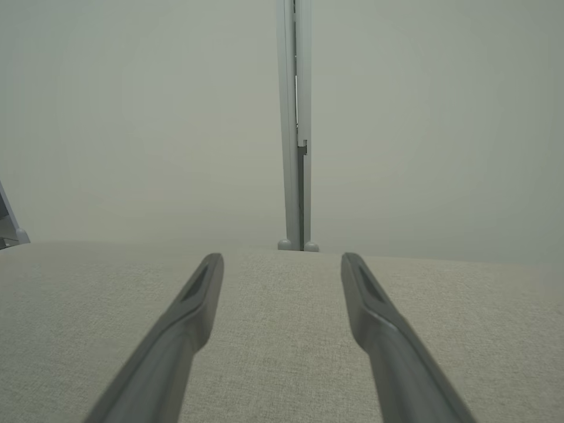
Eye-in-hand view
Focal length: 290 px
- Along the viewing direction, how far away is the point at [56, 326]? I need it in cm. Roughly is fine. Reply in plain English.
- 28 centimeters.
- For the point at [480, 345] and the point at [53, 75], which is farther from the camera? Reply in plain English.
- I think the point at [53, 75].
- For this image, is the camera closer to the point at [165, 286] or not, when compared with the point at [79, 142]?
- yes
